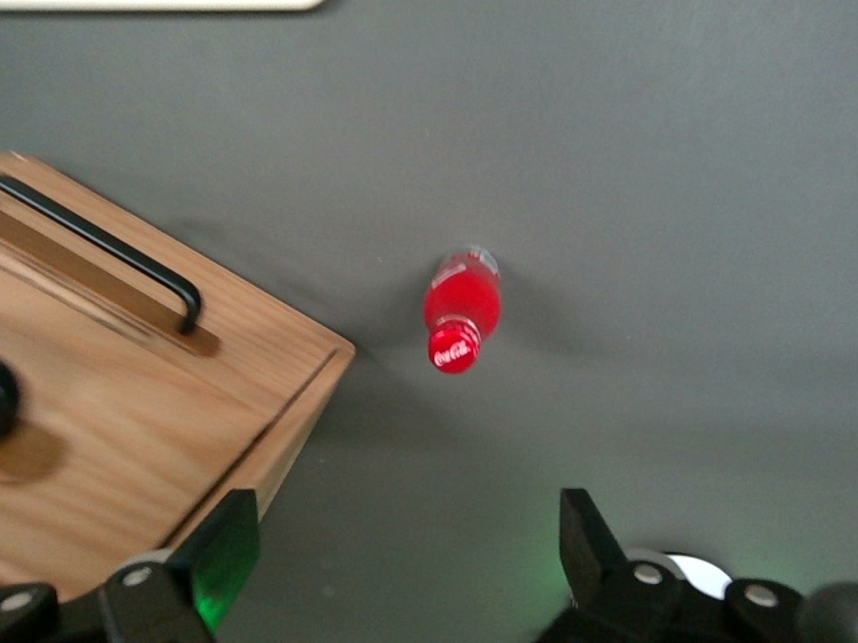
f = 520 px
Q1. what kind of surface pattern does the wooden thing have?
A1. it has a light brown wood grain running across it.

Q2. What about the coke bottle located at (461, 315), within 0.3 meters of the jaw tips? True or false?
A2. true

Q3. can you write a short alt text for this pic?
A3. a robot gripper hovers over a gray surface with a small red bottle and a wooden box.

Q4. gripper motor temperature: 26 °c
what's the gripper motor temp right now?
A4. 26 °c

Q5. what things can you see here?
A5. small bottle, wooden box with black handle, gripper fingers

